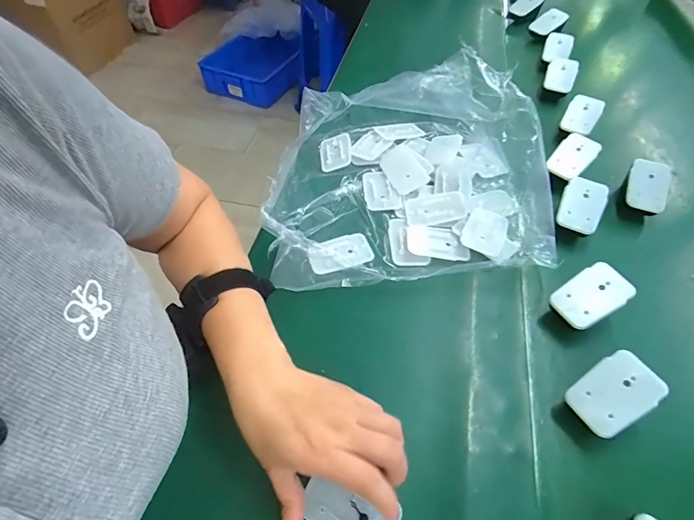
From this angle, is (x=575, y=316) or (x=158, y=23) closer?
(x=575, y=316)

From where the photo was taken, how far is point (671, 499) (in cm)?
30.3

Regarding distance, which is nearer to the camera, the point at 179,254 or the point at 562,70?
the point at 179,254

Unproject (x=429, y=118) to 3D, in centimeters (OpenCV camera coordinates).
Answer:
(12.0, -20.4, 55.0)

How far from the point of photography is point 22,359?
6.20 inches

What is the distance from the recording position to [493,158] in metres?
0.490

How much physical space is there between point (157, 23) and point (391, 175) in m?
2.000

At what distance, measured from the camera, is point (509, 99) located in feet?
1.245

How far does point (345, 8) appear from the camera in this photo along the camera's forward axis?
3.625ft

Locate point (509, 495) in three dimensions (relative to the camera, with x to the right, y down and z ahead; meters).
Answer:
(0.123, 0.178, 0.287)

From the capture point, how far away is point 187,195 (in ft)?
1.089

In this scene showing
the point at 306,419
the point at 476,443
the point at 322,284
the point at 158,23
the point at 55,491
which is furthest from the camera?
the point at 158,23

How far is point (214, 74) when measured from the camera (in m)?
1.641

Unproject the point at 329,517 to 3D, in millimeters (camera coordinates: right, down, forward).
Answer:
(-13, 187, 276)

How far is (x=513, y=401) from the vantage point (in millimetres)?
322

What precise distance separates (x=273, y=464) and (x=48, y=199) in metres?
0.212

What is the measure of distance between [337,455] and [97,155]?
238 millimetres

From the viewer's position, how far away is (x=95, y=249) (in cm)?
20.5

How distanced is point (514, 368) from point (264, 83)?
1.625m

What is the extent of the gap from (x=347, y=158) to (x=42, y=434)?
1.378 feet

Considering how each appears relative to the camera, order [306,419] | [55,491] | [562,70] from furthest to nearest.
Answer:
[562,70] → [306,419] → [55,491]

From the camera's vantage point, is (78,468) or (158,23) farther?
(158,23)

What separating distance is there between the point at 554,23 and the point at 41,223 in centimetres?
83.3
